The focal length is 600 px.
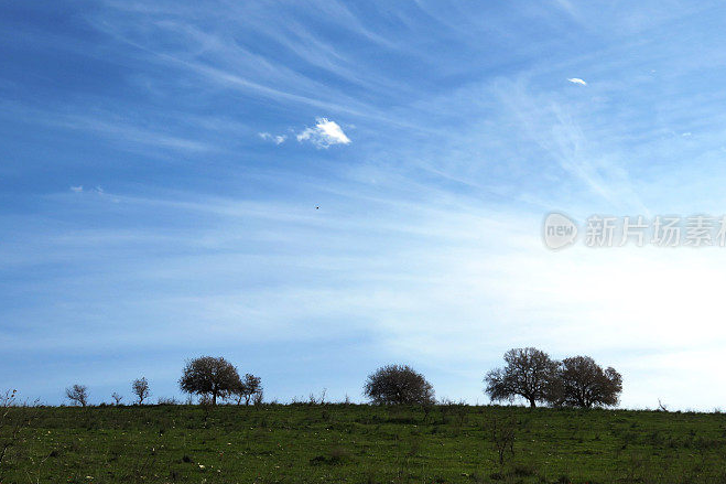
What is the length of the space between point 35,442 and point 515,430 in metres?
25.0

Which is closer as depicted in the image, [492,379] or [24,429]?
[24,429]

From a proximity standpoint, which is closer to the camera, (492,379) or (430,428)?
(430,428)

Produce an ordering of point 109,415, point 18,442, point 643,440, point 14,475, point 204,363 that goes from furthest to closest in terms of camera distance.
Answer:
point 204,363 → point 109,415 → point 643,440 → point 18,442 → point 14,475

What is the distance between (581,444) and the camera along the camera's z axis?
102 feet

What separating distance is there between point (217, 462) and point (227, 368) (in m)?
38.1

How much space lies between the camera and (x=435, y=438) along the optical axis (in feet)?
106

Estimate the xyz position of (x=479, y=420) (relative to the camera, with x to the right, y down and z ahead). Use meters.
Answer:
(7.36, 11.33, 38.58)

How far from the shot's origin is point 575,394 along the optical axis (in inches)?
2668

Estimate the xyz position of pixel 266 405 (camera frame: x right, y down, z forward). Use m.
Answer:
(-7.57, 12.77, 47.14)

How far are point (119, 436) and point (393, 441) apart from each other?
47.6ft

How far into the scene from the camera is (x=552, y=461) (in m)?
26.1

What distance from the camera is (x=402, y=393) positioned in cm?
6893

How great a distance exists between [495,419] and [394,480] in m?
15.5

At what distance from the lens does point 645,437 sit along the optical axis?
3351cm

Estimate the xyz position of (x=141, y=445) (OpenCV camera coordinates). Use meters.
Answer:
(-10.58, 9.77, 28.77)

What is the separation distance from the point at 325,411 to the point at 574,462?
20.2 meters

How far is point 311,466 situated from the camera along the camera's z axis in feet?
79.4

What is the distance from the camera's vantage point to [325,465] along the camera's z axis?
2445 centimetres

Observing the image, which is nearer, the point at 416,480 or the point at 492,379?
the point at 416,480

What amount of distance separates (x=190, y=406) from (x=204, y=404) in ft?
5.36

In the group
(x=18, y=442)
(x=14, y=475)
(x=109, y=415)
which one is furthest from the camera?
(x=109, y=415)

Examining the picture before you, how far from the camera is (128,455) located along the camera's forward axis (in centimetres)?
2624
